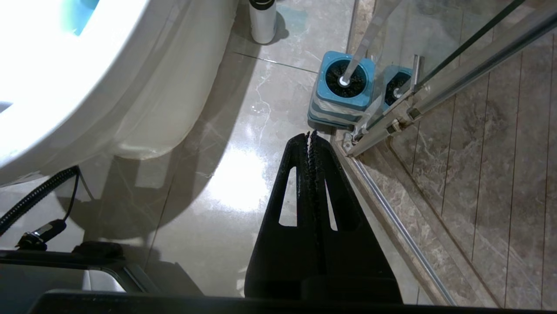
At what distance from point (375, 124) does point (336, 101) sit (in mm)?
84

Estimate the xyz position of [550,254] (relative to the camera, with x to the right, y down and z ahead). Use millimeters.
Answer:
(627, 222, 634)

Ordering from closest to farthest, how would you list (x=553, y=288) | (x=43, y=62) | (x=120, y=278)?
(x=120, y=278) < (x=43, y=62) < (x=553, y=288)

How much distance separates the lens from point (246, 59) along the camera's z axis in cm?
70.7

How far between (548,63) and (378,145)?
56.5cm

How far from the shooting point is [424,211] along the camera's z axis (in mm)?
614

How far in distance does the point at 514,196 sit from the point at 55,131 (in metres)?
0.872

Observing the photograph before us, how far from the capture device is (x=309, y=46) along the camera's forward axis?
2.386ft

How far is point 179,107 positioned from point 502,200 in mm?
767

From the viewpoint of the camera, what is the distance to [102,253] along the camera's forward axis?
0.514m

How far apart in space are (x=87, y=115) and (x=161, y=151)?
1.225 ft

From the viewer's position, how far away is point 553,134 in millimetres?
699

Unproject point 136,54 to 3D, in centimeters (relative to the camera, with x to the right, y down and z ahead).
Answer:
(-15.0, -11.0, 29.6)

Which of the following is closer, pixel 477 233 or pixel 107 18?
pixel 107 18

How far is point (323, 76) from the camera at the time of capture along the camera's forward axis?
52.4 centimetres

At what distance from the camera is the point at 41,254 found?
0.395 m

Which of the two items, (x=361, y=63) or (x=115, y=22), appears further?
(x=361, y=63)

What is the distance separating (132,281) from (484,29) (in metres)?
0.501

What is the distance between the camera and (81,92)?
0.257 m

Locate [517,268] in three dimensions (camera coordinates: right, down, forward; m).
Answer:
(0.543, 0.249, 0.624)

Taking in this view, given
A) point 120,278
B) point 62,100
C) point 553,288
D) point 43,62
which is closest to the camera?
point 62,100

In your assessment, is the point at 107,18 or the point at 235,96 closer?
the point at 107,18

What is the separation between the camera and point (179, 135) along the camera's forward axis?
635 mm
